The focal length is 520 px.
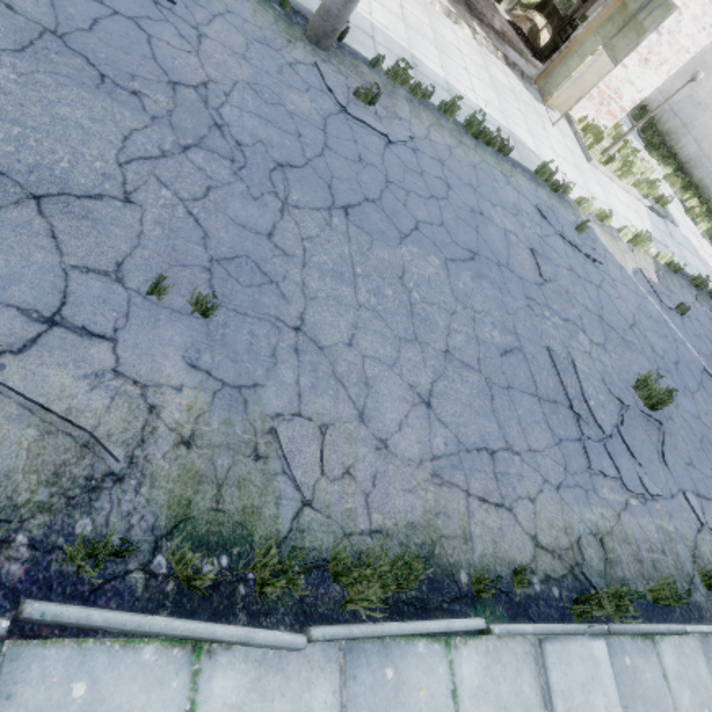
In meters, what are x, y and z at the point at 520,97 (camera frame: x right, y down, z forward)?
(4.66, -7.35, 13.89)

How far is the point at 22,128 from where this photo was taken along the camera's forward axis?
433 cm

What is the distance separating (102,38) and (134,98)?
0.85 m

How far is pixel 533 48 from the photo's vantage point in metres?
17.6

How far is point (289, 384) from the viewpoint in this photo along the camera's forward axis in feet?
15.2

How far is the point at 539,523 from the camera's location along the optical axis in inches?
222

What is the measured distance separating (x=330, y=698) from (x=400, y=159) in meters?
6.84

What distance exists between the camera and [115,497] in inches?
137

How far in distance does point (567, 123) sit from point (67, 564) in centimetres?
1731

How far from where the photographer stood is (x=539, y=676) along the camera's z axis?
15.3 ft

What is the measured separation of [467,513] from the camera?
5.11 m

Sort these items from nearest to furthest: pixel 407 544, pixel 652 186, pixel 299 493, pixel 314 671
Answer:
pixel 314 671, pixel 299 493, pixel 407 544, pixel 652 186

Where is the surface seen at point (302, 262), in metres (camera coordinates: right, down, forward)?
(-0.54, -1.01, 5.48)

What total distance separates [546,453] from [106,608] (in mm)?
4851

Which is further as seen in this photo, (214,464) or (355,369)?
(355,369)

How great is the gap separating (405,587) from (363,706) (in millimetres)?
775

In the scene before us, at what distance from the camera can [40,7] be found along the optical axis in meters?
5.08

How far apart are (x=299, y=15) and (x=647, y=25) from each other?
30.8 ft

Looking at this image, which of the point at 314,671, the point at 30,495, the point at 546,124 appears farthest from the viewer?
the point at 546,124

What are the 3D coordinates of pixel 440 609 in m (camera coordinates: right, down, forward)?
(0.70, 2.04, 4.43)

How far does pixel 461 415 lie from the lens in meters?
5.75

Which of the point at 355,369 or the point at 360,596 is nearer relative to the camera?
the point at 360,596

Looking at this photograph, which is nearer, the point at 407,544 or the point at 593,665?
the point at 407,544
